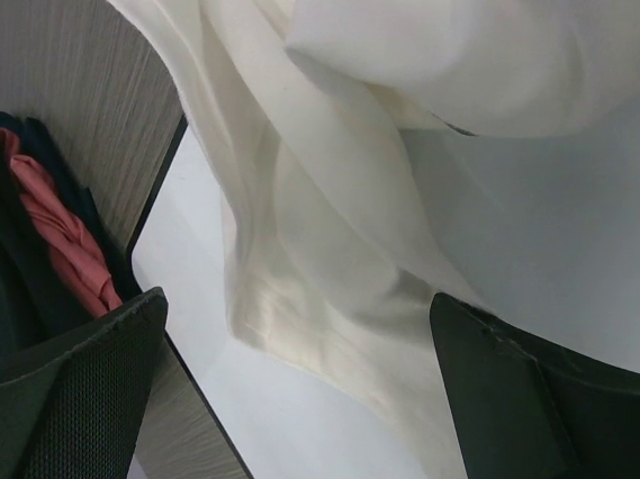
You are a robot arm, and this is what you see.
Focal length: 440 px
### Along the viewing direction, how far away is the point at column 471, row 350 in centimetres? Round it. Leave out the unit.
12

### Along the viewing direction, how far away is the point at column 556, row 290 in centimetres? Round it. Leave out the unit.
13

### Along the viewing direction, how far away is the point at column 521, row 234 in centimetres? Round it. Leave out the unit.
13

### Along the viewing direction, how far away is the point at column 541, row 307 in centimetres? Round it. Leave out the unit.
13

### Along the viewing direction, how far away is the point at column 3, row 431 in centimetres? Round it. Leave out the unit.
7

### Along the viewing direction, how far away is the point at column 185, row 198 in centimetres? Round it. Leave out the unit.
24

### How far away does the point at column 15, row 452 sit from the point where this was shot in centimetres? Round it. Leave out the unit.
7

